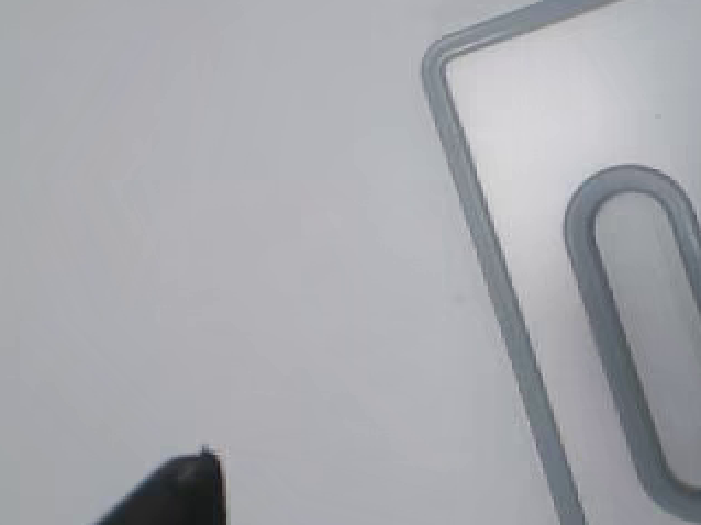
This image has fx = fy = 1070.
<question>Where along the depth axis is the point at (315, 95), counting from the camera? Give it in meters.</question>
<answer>0.351</answer>
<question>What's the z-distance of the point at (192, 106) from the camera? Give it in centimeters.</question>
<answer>36.2</answer>
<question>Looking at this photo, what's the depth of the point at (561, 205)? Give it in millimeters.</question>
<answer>328</answer>
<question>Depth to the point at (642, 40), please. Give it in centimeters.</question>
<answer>32.0</answer>
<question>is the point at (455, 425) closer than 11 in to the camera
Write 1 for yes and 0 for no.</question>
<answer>0</answer>
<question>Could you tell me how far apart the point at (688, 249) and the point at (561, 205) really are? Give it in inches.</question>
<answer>1.6</answer>
